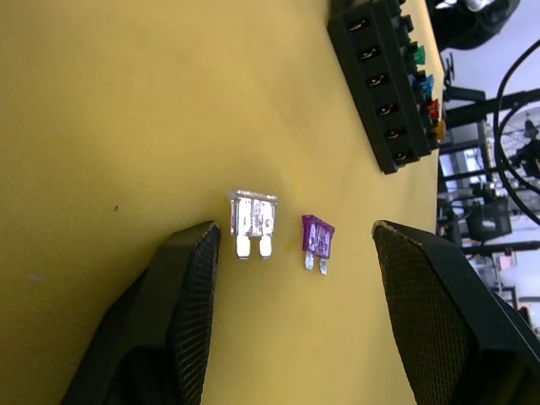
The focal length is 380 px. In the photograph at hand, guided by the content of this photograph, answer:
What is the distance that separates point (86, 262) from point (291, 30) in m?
0.122

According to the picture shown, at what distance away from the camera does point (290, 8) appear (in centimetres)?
15.1

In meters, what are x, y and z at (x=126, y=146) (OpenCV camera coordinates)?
(-0.029, -0.011, 0.075)

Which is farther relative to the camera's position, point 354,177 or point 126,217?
point 354,177

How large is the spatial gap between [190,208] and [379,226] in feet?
0.157

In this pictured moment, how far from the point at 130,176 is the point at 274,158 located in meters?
0.055

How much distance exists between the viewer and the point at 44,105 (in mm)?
63

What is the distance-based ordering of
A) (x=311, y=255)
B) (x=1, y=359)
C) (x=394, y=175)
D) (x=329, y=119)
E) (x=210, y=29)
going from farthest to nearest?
(x=394, y=175) → (x=329, y=119) → (x=311, y=255) → (x=210, y=29) → (x=1, y=359)

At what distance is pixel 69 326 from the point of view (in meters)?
0.062

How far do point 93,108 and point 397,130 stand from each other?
0.571 feet

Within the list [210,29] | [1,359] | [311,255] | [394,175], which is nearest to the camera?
[1,359]

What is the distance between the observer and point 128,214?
0.240 feet

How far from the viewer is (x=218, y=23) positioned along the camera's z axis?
108 mm

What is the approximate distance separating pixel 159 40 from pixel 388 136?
15.2 cm

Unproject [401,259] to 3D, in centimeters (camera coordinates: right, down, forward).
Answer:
(2.9, 1.2, 8.2)

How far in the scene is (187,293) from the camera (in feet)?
0.206

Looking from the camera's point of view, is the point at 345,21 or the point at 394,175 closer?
the point at 345,21

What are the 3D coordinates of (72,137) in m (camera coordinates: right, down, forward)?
(-0.035, -0.012, 0.066)

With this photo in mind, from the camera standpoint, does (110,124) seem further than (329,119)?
No

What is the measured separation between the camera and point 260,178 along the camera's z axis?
0.111 meters

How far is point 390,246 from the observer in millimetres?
90

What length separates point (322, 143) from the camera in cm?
15.4

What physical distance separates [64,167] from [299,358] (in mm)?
83
